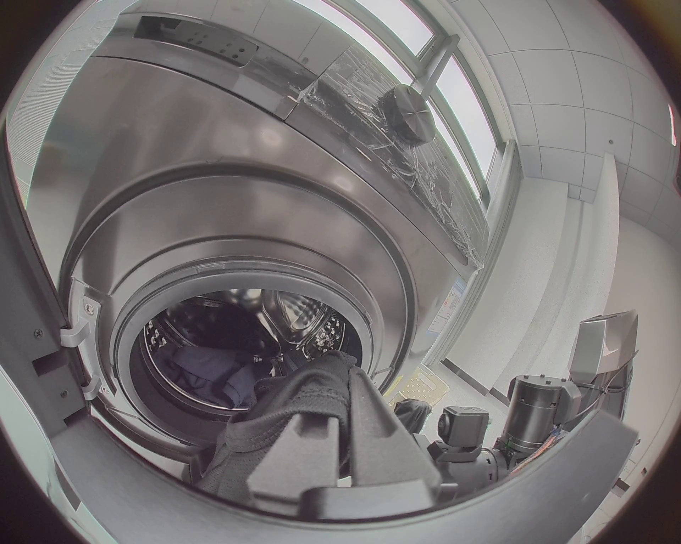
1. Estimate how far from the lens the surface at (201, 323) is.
399 mm
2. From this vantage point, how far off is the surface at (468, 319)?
1880 mm
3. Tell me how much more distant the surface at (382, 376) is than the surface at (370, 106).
169 mm
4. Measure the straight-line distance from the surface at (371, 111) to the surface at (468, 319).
2419 mm
